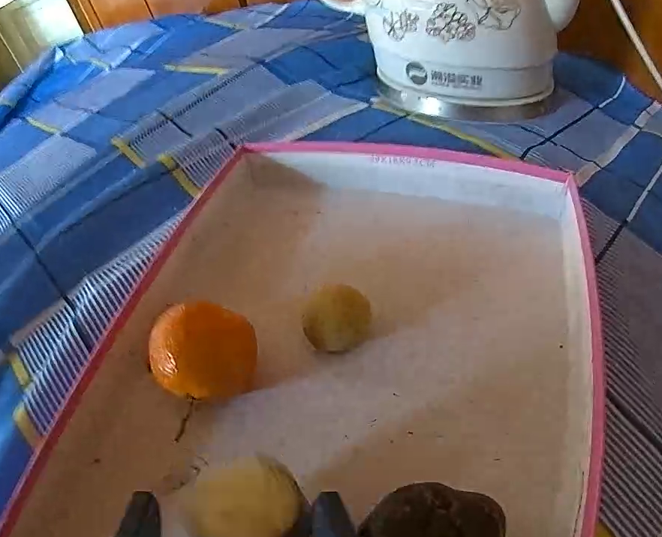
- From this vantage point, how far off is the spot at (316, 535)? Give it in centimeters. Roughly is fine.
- It's 10 cm away.
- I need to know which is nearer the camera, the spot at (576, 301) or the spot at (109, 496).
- It's the spot at (109, 496).
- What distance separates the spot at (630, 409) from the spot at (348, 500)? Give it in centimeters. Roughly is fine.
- approx 13 cm
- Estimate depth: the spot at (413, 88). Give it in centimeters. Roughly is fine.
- Roughly 33 cm from the viewpoint.
